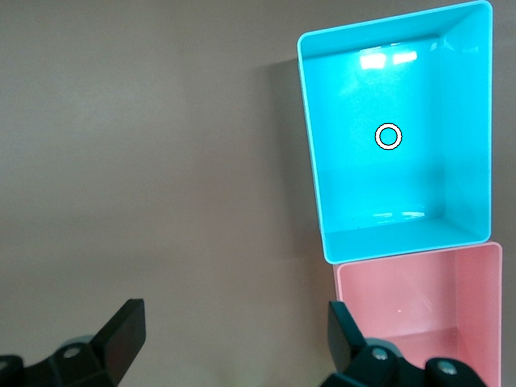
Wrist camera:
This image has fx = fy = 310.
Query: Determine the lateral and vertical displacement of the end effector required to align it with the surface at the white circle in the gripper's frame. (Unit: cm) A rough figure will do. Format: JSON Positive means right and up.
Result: {"right_cm": 23, "up_cm": 11}
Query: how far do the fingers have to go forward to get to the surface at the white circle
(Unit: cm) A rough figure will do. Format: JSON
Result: {"value_cm": 36}
